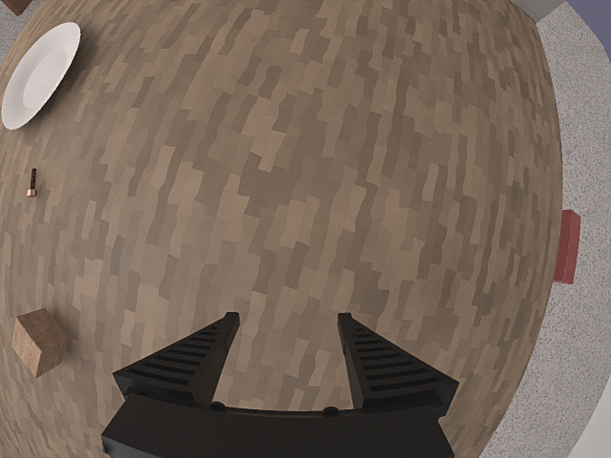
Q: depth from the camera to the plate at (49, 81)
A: 7.9 inches
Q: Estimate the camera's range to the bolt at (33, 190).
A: 7.7 inches
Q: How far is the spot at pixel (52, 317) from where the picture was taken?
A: 8.0 inches
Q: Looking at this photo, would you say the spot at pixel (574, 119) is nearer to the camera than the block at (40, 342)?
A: No
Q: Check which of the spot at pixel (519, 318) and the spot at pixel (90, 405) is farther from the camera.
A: The spot at pixel (519, 318)
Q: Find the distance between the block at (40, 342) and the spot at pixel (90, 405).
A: 4.6 inches
